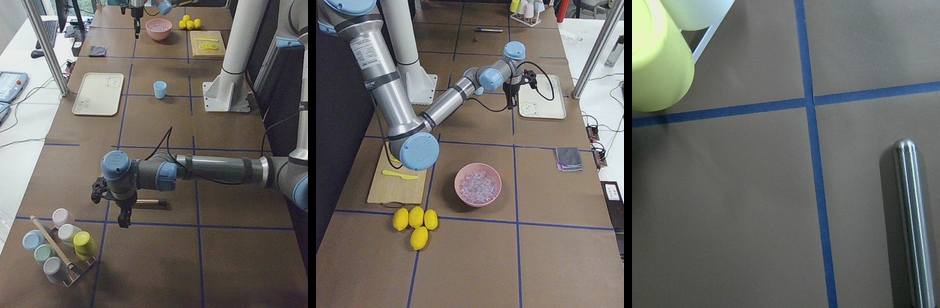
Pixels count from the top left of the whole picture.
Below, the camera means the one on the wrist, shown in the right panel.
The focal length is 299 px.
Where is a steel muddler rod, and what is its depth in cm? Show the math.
Location: (915, 218)
Endpoints: (903, 225), (926, 223)
Span in the image = sqrt((926 - 903)^2 + (225 - 223)^2) = 23 px
Physical span: about 2.3 cm
Depth = focal length * physical span / span in the image = 299 * 2.3 / 23 = 29.9 cm
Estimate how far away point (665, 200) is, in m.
0.326
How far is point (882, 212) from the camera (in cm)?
32.1
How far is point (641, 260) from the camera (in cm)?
33.0
